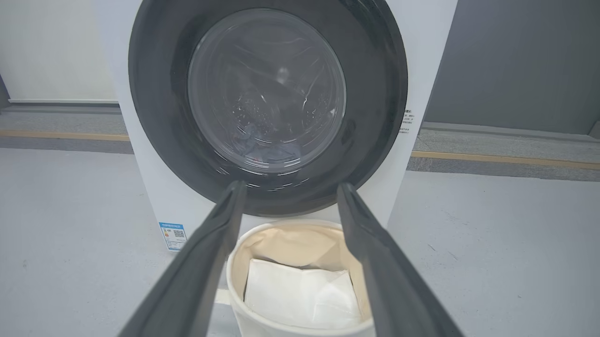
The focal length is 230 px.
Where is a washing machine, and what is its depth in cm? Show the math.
Location: (273, 89)
Opposite edges: (126, 125), (419, 125)
Size in the image = 419 - 126 = 293 px
True size ≈ 63.0 cm
Distance = focal length * true size / size in the image = 230 * 63.0 / 293 = 49.5 cm
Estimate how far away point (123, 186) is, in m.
1.075
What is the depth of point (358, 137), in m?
0.457
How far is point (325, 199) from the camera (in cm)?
51.8
